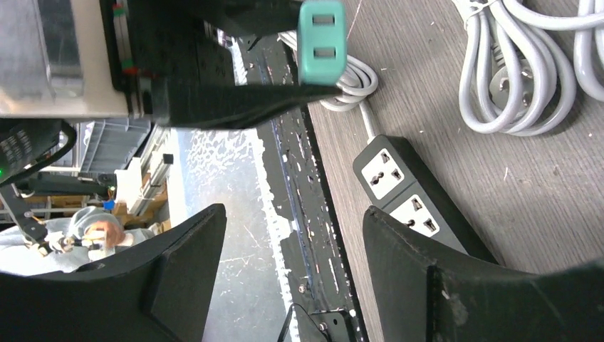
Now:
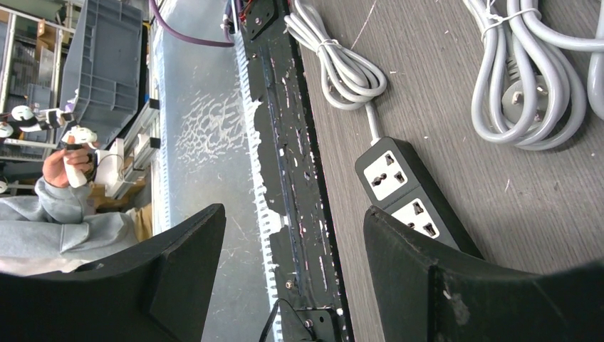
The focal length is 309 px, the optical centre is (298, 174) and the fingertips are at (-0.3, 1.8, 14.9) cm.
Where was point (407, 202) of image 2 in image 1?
[405, 199]
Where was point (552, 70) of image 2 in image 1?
[535, 52]
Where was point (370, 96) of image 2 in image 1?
[363, 95]
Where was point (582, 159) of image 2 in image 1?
[580, 141]
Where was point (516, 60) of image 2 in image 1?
[500, 45]
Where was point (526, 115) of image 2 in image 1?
[513, 100]
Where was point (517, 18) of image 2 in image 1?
[497, 3]
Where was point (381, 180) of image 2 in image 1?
[379, 179]
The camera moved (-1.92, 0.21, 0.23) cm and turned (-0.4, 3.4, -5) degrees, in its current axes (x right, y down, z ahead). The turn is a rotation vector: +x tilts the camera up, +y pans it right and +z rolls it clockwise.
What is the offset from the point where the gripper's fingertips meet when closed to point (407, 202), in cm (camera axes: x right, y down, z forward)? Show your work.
Same point in image 1: (405, 199)
Lens distortion: small
Without the rotation = (405, 199) rotated by (0.4, -3.4, 5) degrees = (382, 205)
Parallax in x = 382 − 407 = -25 px
Pixels from centre = 382 − 298 = 84 px
Depth = (focal length × move right − pixels from centre × move ahead) / parallax = (309 × (-1.92) − 84 × 0.23) / (-25) = (-593.28 − 19.32) / (-25) = -612.6 / (-25) = 24.5 cm
Right of the camera = (x − centre x) × depth / focal length = (407 − 298) × 24.5 / 309 = 8.6 cm
Down from the camera = (y − centre y) × depth / focal length = (202 − 174) × 24.5 / 309 = 2.2 cm
Offset = (right, down, depth) − fingertips = (8.6, 2.2, 24.5) − (-0.3, 1.8, 14.9) = (8.9, 0.4, 9.6) cm
Between the fingers? no
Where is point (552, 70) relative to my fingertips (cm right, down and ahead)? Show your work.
Same point in image 1: (535, 52)
Lens distortion: small
Without the rotation = (535, 52) rotated by (0.4, -3.4, 5) degrees = (517, 74)
Parallax in x = 517 − 552 = -35 px
Pixels from centre = 517 − 298 = 219 px
Depth = (focal length × move right − pixels from centre × move ahead) / parallax = (309 × (-1.92) − 219 × 0.23) / (-35) = (-593.28 − 50.37) / (-35) = -643.65 / (-35) = 18.4 cm
Right of the camera ≈ 15.4 cm
Down from the camera ≈ -6.3 cm
Offset = (right, down, depth) − fingertips = (15.4, -6.3, 18.4) − (-0.3, 1.8, 14.9) = (15.7, -8.1, 3.5) cm
Between the fingers? no
